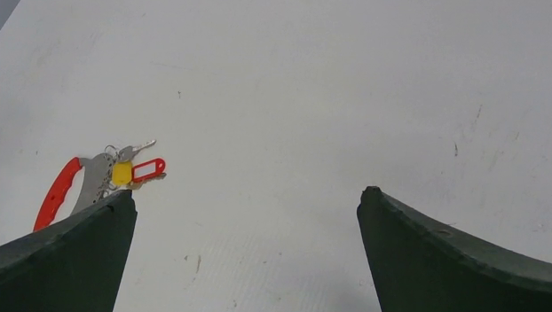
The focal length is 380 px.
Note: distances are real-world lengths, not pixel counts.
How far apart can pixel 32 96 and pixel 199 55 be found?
0.307 m

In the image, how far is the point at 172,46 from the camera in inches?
20.70

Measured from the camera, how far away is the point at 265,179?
0.400m

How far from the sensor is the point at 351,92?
1.340ft

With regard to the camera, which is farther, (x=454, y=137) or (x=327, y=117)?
(x=327, y=117)

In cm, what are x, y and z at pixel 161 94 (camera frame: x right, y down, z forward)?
(-15.1, -8.1, 49.6)

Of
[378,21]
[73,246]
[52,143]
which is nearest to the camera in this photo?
[73,246]

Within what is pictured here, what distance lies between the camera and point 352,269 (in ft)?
1.115

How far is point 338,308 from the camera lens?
13.04 inches

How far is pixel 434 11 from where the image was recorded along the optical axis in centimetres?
41.5

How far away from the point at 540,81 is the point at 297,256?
0.879ft

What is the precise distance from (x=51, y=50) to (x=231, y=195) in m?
0.451

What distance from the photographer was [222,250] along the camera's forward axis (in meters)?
0.384

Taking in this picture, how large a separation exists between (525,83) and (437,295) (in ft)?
1.107

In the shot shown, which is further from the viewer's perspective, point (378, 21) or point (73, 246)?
point (378, 21)

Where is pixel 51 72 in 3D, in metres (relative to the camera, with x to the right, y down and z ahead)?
(-0.365, -0.136, 0.594)

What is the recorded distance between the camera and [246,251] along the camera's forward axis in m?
0.376

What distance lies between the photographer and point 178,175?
0.436 meters

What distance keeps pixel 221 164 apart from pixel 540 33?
335mm

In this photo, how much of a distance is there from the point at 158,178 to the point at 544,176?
0.376 m

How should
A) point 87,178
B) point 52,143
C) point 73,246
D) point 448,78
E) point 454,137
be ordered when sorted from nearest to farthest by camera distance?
point 73,246
point 454,137
point 448,78
point 87,178
point 52,143

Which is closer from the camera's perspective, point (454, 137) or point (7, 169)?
point (454, 137)

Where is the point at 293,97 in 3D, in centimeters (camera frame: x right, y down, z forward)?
(1.8, -6.6, 42.9)
